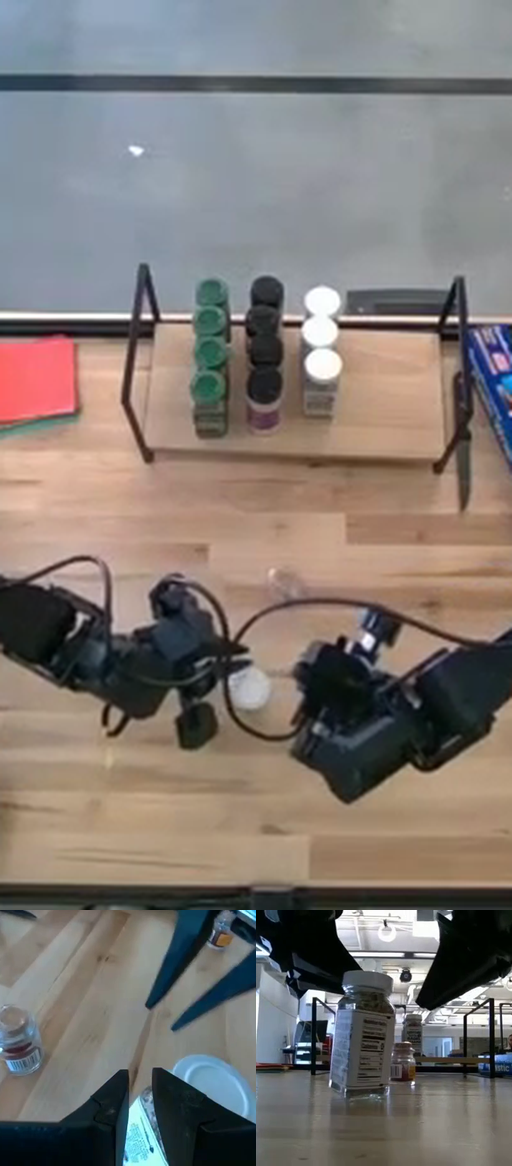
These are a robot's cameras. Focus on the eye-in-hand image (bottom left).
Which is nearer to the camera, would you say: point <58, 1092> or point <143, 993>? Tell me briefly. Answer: Of the two, point <58, 1092> and point <143, 993>, the one nearest the camera is point <58, 1092>.
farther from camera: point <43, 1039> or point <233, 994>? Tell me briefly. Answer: Checking point <43, 1039> against point <233, 994>, the farther from the camera turns out to be point <43, 1039>.
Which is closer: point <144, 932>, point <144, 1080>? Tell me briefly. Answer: Between point <144, 932> and point <144, 1080>, the one more in the foreground is point <144, 1080>.
